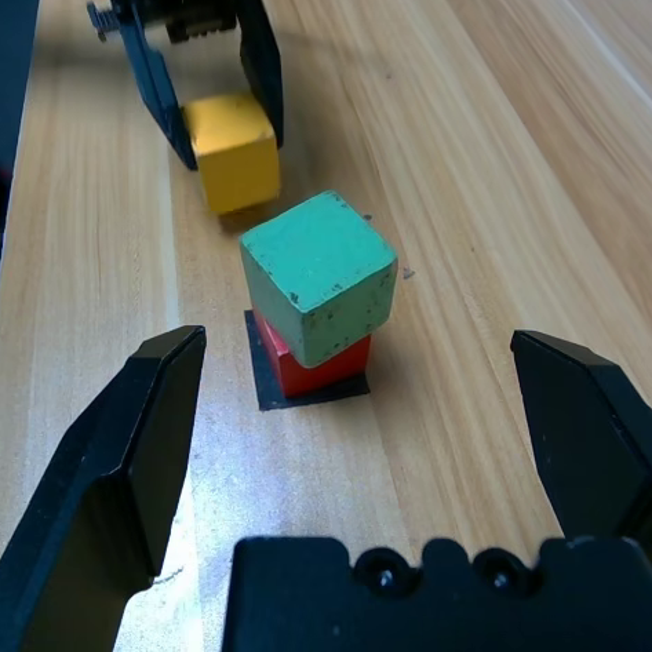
Prompt: Could you tell me the width of the yellow block located at <230, 128>? (Unit: cm) Reply in plain English.
Response: The true width of the yellow block located at <230, 128> is 4 centimetres.

Prompt: What's the end-to-end length of the yellow block located at <230, 128>? (Unit: cm) Reply in plain English.
Response: The estimated length of the yellow block located at <230, 128> is 6 centimetres.

Prompt: Estimate the distance that separates the green block located at <319, 266> and the red block located at <298, 379>. (Unit: cm) Reply in plain English.
Response: The estimated distance from the red block located at <298, 379> to the green block located at <319, 266> is 7 centimetres.

